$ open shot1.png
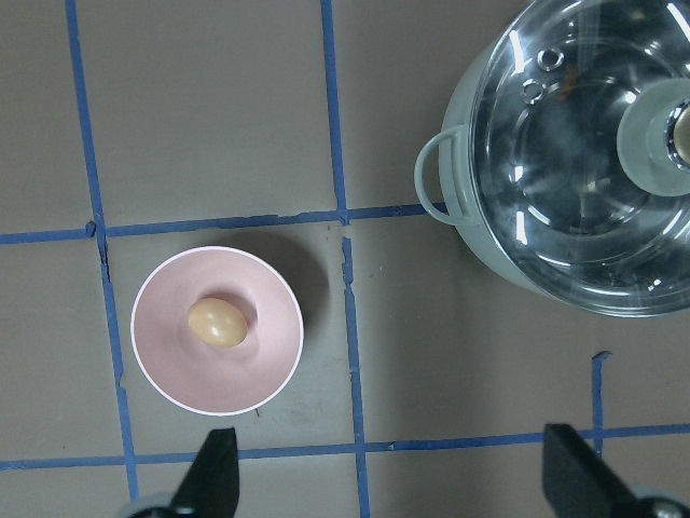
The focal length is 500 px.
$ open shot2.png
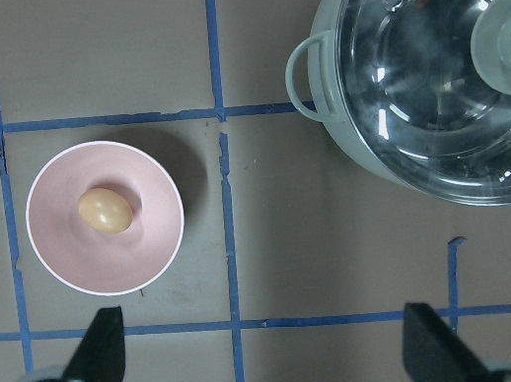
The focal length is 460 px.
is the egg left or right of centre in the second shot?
left

